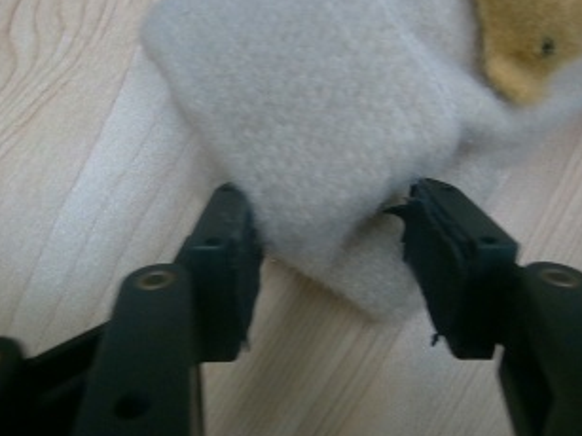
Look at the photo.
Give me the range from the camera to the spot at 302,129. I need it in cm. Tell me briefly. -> The spot at 302,129 is at a depth of 9.1 centimetres.
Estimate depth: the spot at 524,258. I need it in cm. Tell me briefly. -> The estimated depth of the spot at 524,258 from the camera is 12.3 centimetres.
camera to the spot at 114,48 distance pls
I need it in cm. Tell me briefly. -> The spot at 114,48 is at a depth of 13.0 centimetres.
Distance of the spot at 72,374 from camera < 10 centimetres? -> Yes
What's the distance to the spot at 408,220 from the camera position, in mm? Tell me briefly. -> Relative to the camera, the spot at 408,220 sits at a depth of 97 millimetres.
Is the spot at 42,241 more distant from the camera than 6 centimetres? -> Yes
